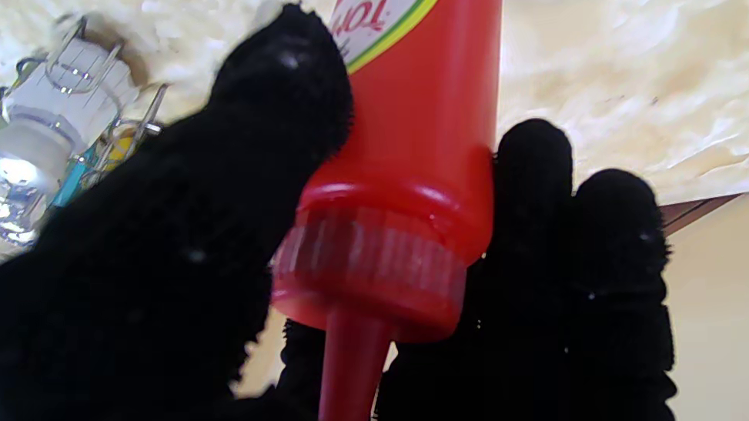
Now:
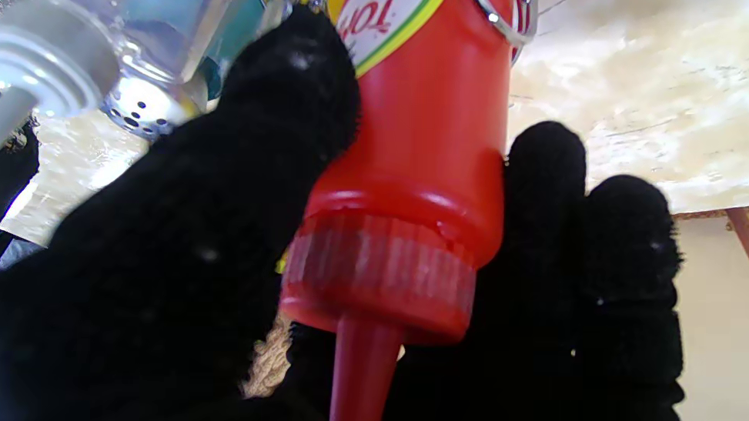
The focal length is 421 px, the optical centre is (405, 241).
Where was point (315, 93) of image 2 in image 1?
on the gripper
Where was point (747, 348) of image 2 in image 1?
hidden
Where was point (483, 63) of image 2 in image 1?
moved
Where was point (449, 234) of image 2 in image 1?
moved
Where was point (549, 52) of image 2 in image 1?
hidden
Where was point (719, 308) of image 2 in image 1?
hidden
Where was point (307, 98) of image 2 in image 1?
on the gripper
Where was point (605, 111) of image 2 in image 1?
hidden
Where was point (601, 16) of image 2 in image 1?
hidden
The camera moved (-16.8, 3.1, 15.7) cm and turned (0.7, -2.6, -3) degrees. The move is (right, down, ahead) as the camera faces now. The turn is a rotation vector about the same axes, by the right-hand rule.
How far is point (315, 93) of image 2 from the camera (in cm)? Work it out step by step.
In image 1: it moves with the camera, so can't triangulate
Depth by eye ≈ 7.4 cm
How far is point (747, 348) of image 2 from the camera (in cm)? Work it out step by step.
In image 1: hidden, so can't triangulate
Depth by eye ≈ 25.0 cm
